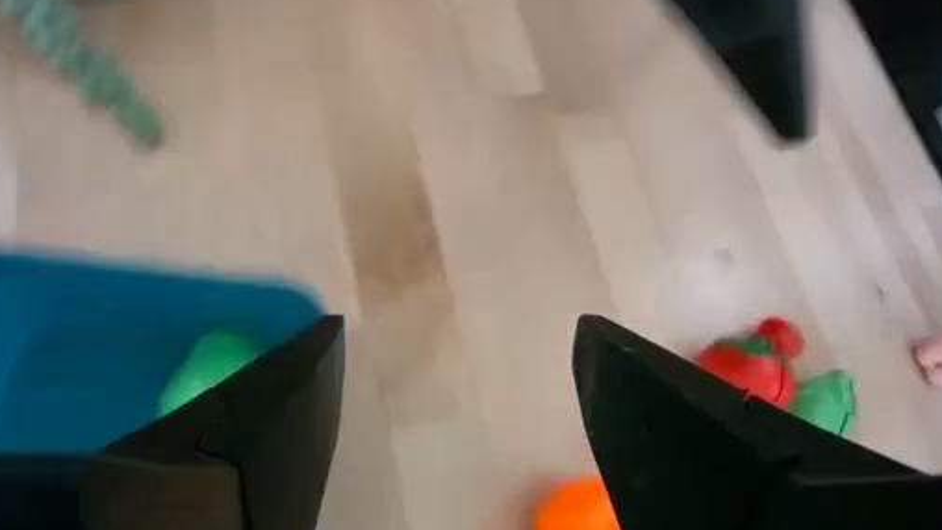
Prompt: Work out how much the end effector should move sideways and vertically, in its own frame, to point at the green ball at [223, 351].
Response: left 3.1 in and down 2.4 in

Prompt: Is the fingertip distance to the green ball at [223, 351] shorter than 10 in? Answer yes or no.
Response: yes

